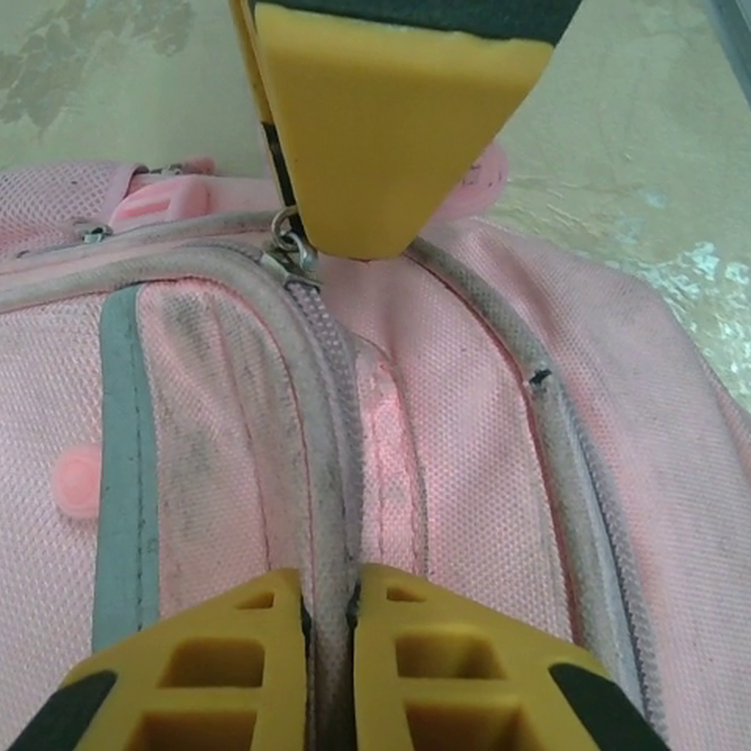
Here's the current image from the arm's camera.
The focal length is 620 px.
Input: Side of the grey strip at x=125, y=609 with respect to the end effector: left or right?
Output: left
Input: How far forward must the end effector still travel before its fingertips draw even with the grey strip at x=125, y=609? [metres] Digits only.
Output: 0.016
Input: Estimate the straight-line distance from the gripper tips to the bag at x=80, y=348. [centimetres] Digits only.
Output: 8.3
